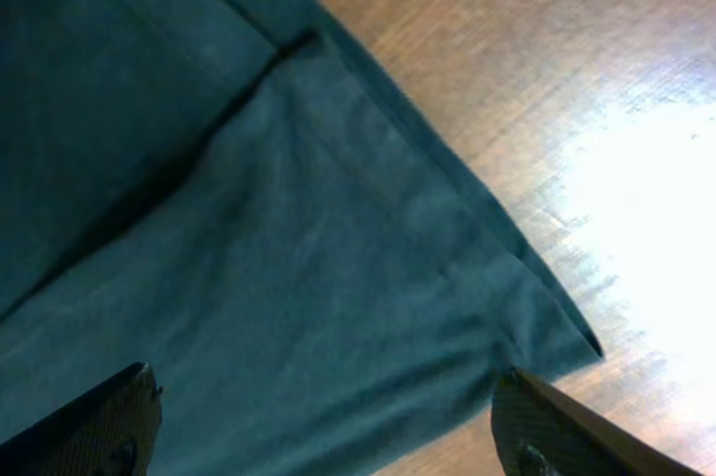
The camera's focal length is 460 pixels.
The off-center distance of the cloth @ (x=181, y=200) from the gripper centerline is 6.1 centimetres to the left.
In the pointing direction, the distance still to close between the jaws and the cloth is 10.6 centimetres.
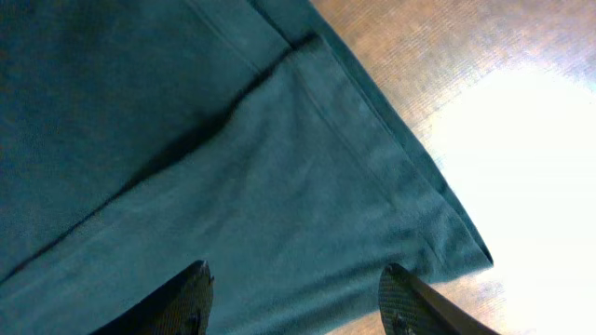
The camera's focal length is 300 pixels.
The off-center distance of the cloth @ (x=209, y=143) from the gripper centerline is 5.5 centimetres to the left.
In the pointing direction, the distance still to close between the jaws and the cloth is 10.8 centimetres.
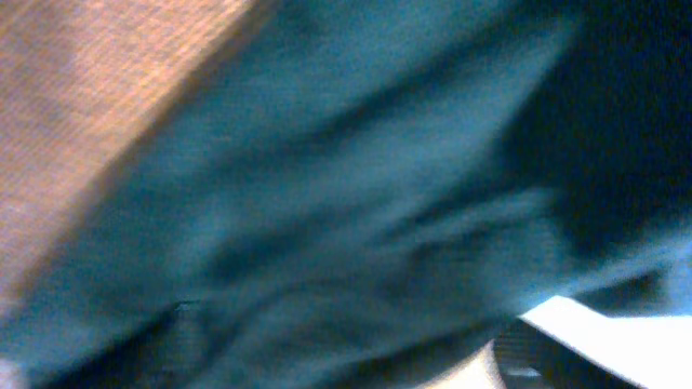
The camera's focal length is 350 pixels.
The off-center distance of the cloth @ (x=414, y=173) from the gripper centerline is 2.0 centimetres to the right.
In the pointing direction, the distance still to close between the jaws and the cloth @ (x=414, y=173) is 2.1 centimetres.
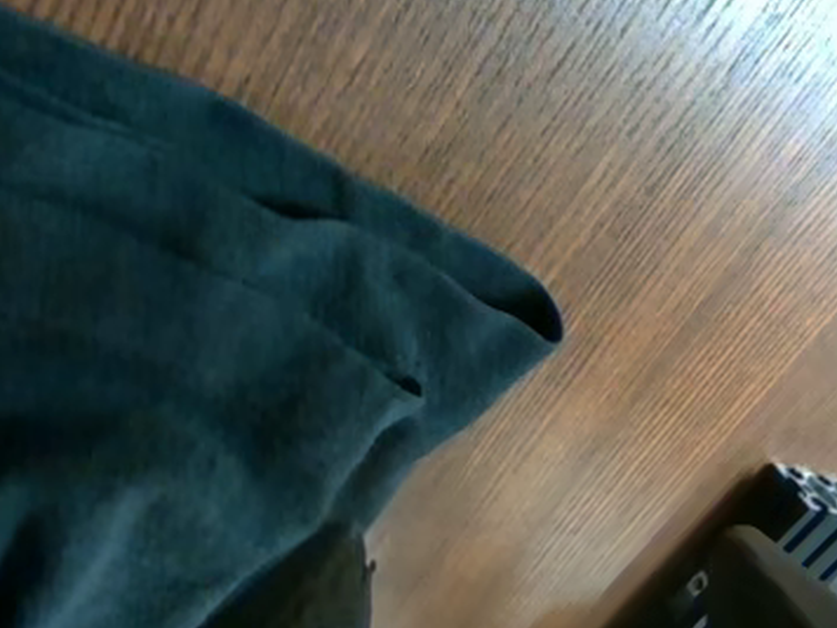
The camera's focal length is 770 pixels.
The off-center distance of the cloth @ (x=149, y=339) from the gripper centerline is 6.8 centimetres to the left.
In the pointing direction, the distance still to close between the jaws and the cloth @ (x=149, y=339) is 4.5 centimetres.
